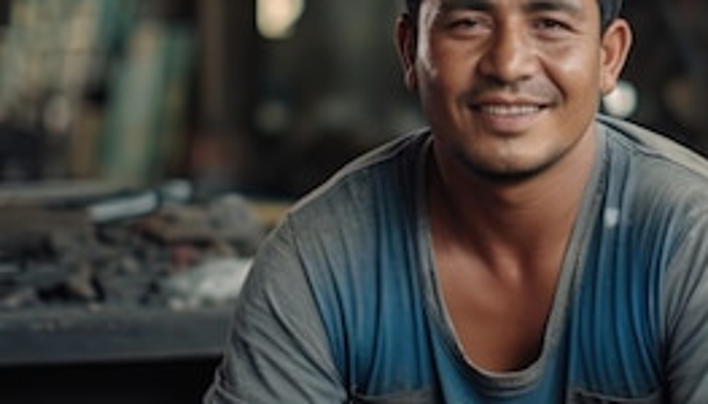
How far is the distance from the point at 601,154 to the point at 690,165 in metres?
0.13

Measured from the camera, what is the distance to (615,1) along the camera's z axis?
2.35 metres

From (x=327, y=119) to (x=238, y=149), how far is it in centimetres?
70

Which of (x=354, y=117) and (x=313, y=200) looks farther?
(x=354, y=117)

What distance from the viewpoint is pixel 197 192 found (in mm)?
4966

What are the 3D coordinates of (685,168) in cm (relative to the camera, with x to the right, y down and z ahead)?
(46, -5, 238)

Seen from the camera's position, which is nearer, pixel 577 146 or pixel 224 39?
pixel 577 146

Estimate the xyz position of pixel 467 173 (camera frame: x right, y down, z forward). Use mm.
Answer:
(152, -38, 2345)

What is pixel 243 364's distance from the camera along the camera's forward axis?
7.75 ft

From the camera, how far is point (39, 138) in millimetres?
6027

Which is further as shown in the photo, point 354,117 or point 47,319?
point 354,117

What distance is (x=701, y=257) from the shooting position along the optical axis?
2232mm

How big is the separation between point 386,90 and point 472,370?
378 inches

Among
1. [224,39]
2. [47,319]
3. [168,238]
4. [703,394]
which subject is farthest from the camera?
[224,39]

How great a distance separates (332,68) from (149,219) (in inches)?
333

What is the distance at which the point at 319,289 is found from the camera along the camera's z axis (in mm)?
2380

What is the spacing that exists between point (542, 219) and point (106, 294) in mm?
1338

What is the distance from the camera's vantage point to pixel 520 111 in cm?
225

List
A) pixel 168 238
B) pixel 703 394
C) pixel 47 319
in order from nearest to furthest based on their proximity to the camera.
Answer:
pixel 703 394 < pixel 47 319 < pixel 168 238

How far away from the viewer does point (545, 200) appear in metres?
2.33

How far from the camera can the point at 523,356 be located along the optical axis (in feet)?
7.72

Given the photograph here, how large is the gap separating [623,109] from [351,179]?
20.2 ft

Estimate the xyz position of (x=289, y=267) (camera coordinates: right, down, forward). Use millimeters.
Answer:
(-87, 90, 2398)
